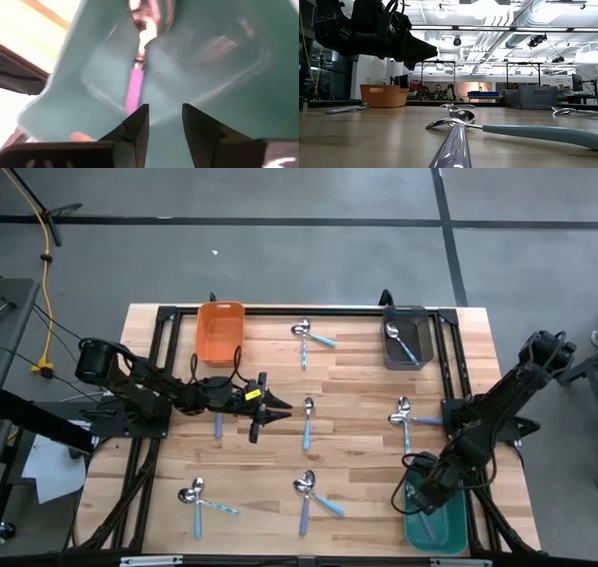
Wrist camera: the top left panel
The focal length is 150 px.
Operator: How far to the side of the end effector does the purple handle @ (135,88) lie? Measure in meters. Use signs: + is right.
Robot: -0.030
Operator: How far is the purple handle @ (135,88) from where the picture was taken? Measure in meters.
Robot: 0.181
